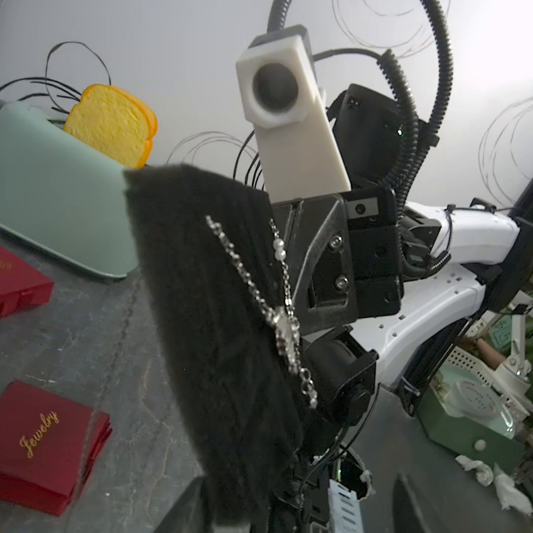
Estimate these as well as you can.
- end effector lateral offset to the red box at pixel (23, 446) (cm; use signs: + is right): -20.9
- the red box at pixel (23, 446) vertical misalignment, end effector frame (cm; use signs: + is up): -14.8
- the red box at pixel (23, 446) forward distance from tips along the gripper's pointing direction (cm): 12.9
